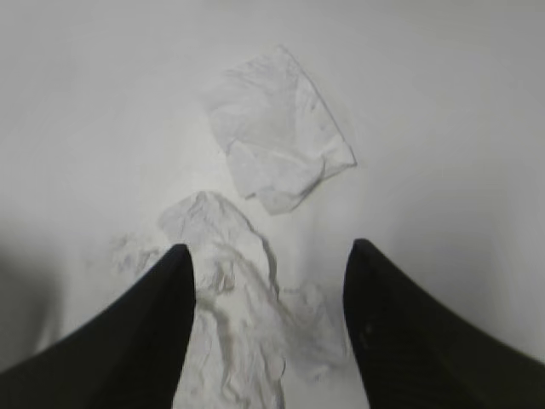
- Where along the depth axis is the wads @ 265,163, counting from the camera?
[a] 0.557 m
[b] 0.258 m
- [b]
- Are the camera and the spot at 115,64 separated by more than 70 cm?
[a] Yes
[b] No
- [b]
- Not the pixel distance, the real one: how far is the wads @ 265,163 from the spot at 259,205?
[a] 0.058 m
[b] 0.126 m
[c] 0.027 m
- [c]
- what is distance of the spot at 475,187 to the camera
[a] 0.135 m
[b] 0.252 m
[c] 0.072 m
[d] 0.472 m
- [b]
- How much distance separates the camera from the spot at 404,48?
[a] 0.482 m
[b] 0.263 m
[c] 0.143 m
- [b]
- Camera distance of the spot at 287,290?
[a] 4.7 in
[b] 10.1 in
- [b]
